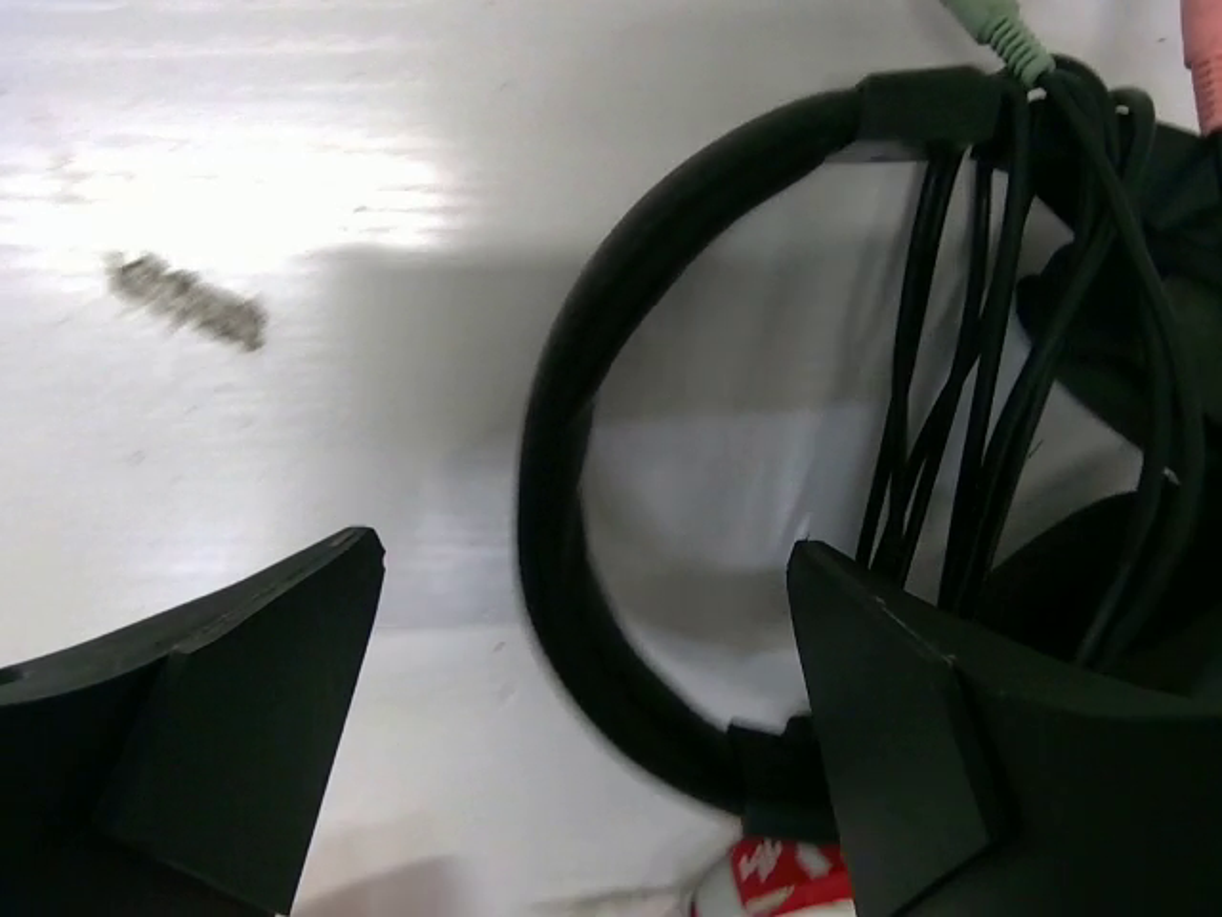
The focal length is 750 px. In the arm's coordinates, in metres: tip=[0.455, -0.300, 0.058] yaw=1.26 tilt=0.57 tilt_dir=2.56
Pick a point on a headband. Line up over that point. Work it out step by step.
Headband: pixel (554, 478)
Going straight down, the gripper lands at: (579, 546)
Offset right in the image ~ -0.005 m
Offset up in the image ~ 0.015 m
Image right, in the arm's axes = (cos(yaw), sin(yaw)) = (cos(1.26), sin(1.26)) = (0.306, 0.952)
Image up, in the arm's axes = (-sin(yaw), cos(yaw)) = (-0.952, 0.306)
Move = offset right * image right + offset up * image up = -0.005 * (0.306, 0.952) + 0.015 * (-0.952, 0.306) = (-0.016, 0.000) m
New position = tip + move = (0.455, -0.300) + (-0.016, 0.000) = (0.439, -0.300) m
Length of the move = sqrt((-0.016)**2 + 0.000**2) = 0.016 m
Lined up already (within 0.02 m)? 0.016 < 0.02, so yes
